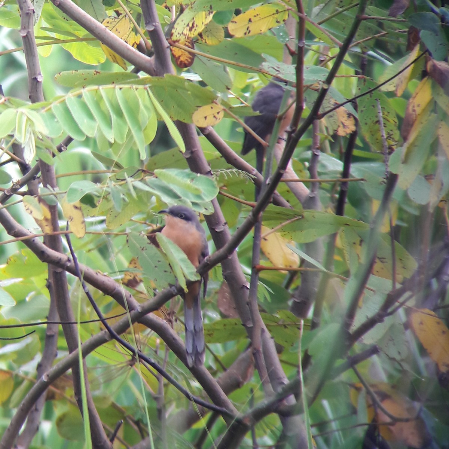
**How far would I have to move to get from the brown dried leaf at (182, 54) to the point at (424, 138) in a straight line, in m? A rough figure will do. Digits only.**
0.44

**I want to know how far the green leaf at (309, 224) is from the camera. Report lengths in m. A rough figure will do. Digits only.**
1.05

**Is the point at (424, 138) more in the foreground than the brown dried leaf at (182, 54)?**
Yes.

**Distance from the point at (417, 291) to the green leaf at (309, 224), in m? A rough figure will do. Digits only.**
0.33

